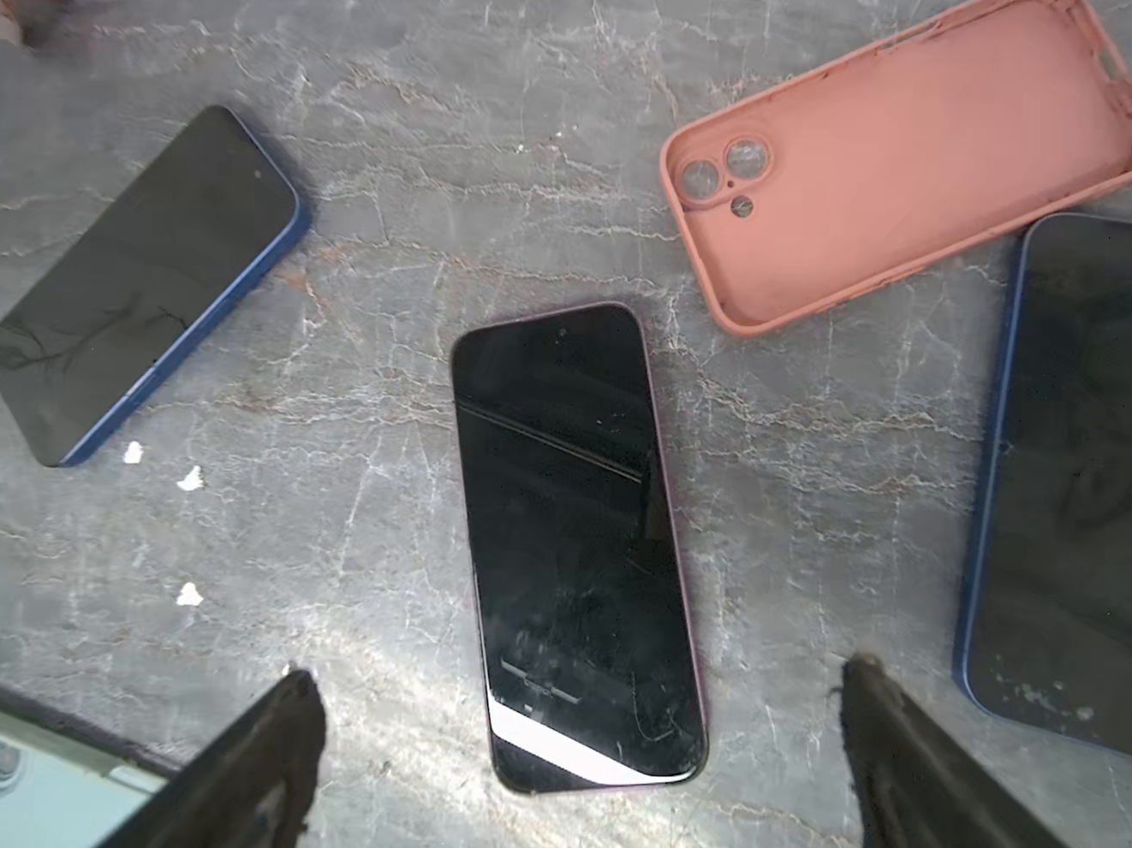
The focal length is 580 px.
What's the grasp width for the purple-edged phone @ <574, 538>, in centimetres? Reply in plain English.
The purple-edged phone @ <574, 538> is approximately 7.0 cm in width.
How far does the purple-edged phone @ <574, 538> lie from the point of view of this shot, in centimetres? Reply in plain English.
The purple-edged phone @ <574, 538> has a depth from the camera of 19.8 cm.
